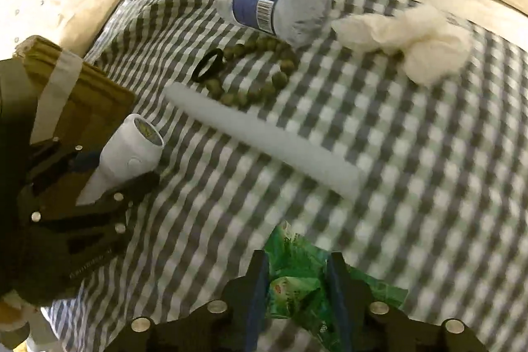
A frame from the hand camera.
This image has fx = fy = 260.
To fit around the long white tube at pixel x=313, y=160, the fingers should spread 20 millimeters.
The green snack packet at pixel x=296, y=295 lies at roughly 114 millimeters from the camera.
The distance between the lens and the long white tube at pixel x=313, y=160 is 168 millimeters.
